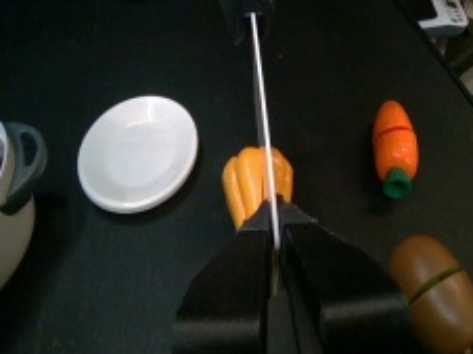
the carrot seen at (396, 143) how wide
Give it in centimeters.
Around 3.7 centimeters, I'd say.

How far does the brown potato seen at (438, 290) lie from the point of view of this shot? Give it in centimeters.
I'd estimate 21.0 centimeters.

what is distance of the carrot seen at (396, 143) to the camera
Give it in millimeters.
About 288 millimeters.

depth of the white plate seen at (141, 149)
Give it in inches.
Approximately 12.3 inches.

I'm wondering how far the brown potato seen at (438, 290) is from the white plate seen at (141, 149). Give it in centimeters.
~26.1 centimeters

